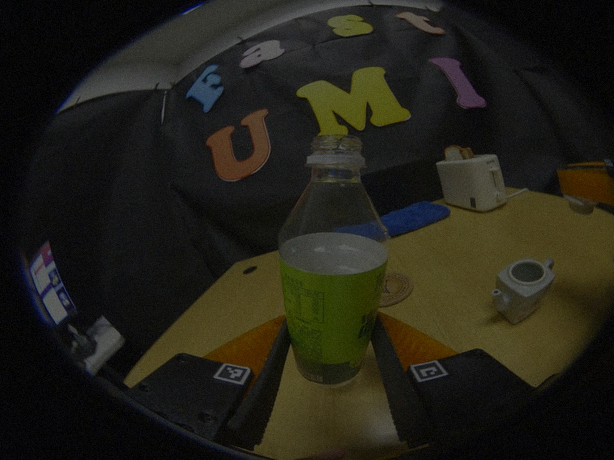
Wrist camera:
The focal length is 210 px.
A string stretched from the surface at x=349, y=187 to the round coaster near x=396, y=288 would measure 23.0 cm.
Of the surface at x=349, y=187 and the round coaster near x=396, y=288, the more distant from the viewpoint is the round coaster near x=396, y=288.
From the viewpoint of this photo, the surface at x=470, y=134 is 47.9 cm away.
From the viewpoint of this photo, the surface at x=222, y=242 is 78.7 cm away.
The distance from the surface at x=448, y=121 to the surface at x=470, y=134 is 10.4 cm.
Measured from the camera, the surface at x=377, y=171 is 56.8 cm away.
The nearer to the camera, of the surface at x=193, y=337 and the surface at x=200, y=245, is the surface at x=193, y=337.
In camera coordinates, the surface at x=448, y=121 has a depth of 47.9 cm.
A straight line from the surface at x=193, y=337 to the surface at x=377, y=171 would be 66.9 cm long.
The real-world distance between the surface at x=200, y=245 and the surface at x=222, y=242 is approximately 10.2 cm.
